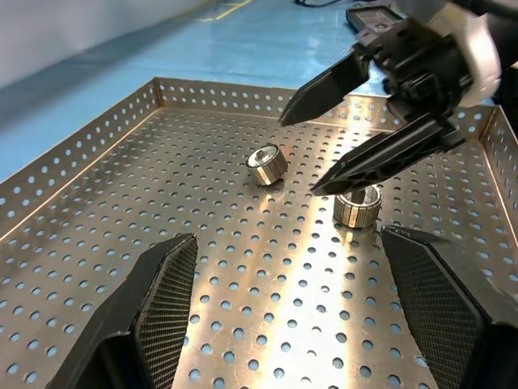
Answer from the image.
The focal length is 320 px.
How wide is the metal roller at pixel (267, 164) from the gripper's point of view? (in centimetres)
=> 3.2 cm
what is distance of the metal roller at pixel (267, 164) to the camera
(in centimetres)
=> 27.7 cm
